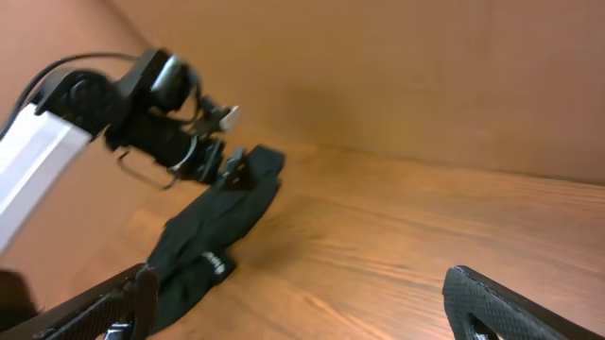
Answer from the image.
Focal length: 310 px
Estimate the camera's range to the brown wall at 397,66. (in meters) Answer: Roughly 0.520 meters
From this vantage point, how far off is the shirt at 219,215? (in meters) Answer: Roughly 0.805 meters
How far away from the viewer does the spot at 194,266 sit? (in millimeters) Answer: Roughly 704 millimeters
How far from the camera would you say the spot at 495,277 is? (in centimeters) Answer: Roughly 48.5 centimeters
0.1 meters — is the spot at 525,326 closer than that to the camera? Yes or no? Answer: Yes
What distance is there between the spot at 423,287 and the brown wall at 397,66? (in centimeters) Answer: Roughly 37.8 centimeters
